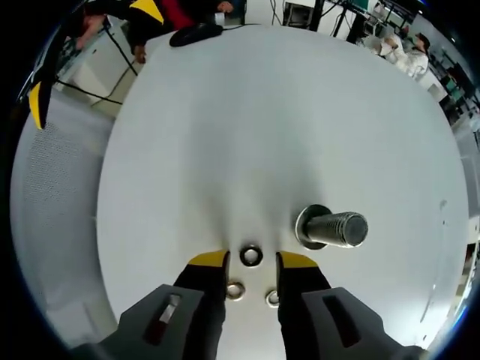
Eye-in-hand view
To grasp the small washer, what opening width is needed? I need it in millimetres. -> About 18 millimetres.
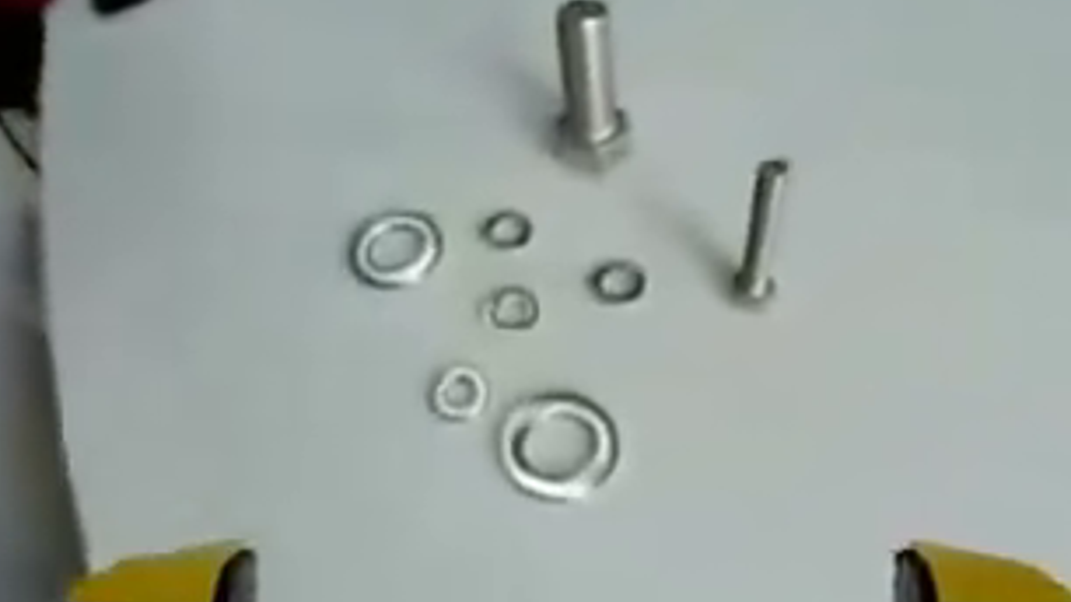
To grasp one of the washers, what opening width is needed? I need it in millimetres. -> About 36 millimetres.
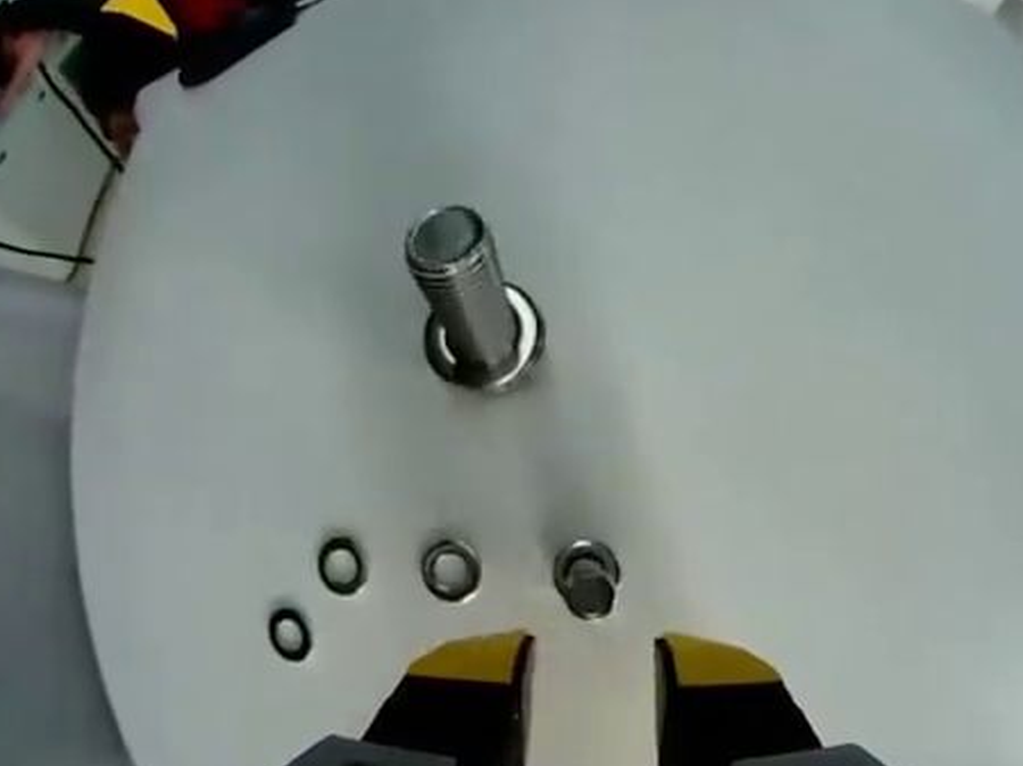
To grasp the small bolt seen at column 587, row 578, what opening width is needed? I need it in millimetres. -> About 19 millimetres.
